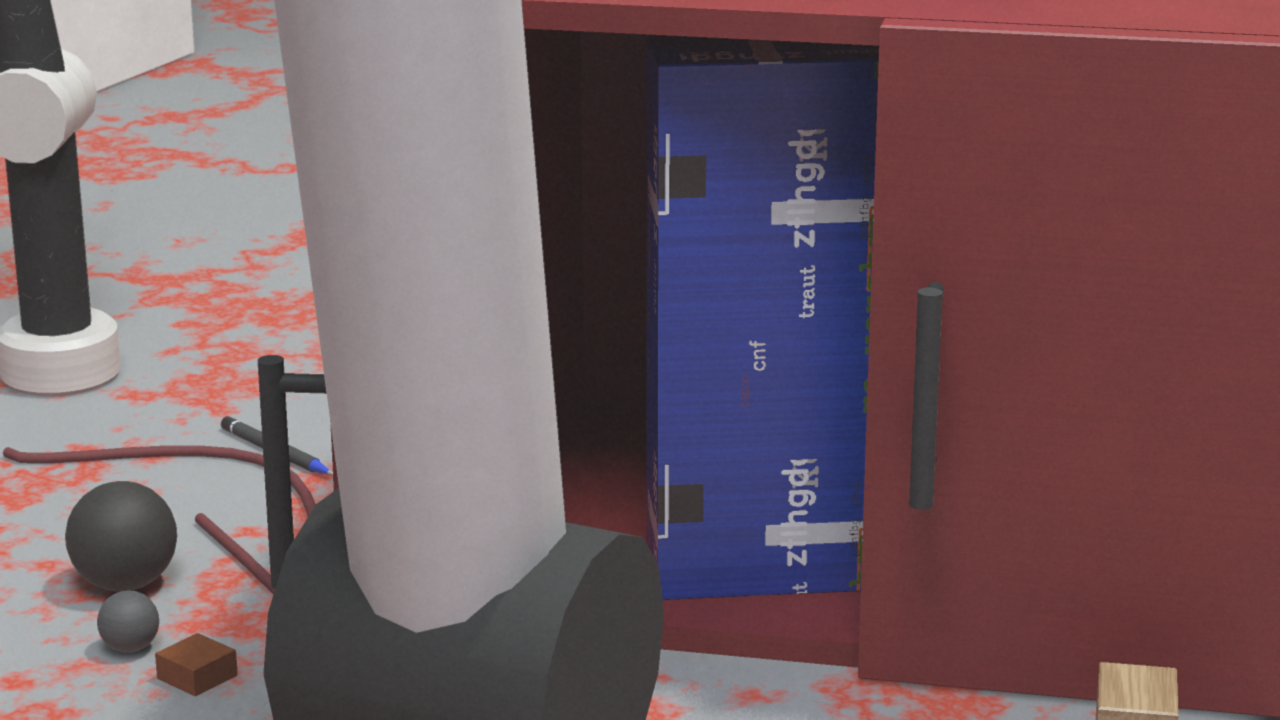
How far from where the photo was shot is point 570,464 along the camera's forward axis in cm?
144.1

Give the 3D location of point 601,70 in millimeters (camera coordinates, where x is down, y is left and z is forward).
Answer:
(-163, 22, 1444)

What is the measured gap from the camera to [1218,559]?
117.3cm

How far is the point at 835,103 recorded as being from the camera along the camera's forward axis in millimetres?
1198

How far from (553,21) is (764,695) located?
13.16 inches

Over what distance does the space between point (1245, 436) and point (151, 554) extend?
0.545 meters

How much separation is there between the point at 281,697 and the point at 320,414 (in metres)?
0.646

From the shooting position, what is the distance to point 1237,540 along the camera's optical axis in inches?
45.99

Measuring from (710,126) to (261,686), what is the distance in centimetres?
34.3

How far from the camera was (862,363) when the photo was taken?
1248 mm

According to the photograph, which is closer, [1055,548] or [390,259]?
[390,259]

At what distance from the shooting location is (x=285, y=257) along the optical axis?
5.927 ft

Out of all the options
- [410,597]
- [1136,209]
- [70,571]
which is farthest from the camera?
[70,571]

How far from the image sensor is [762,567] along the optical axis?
1.284m

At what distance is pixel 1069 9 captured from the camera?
1.139m

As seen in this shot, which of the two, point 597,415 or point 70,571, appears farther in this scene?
point 597,415

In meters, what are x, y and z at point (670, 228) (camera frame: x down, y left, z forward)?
(-0.062, -0.014, 1.213)
